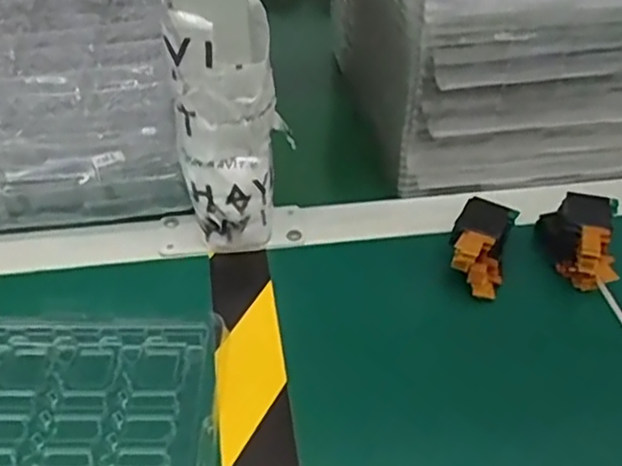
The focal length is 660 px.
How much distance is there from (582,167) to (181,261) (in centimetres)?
30.6

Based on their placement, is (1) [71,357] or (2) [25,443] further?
(1) [71,357]

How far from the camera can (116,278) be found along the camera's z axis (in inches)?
17.05

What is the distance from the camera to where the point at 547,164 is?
49.7 centimetres

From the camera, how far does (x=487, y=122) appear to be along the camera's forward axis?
471mm

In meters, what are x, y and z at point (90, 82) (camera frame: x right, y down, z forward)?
(-0.156, -0.106, 0.468)

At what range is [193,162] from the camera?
0.399m

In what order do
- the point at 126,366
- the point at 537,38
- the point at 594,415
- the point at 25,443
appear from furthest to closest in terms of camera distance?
the point at 594,415 > the point at 537,38 > the point at 126,366 > the point at 25,443

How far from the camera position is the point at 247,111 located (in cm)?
37.9

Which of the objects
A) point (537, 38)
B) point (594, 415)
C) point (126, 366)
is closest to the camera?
point (126, 366)

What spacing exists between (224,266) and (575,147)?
27.2 cm

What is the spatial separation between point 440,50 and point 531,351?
0.731ft

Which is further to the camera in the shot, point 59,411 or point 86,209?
point 86,209

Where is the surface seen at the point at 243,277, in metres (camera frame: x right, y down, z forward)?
(-0.046, 0.030, 0.452)

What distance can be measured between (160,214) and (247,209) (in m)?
0.080

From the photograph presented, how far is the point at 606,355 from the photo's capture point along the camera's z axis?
44.0cm

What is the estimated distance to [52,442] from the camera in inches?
13.33

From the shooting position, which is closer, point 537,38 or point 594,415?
point 537,38

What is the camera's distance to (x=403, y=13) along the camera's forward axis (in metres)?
0.427

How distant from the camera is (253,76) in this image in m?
0.367

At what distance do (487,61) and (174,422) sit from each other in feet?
0.987

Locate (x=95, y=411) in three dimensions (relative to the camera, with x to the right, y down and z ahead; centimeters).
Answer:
(-11.5, 9.5, 35.2)

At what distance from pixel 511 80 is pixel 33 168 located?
32.1 centimetres
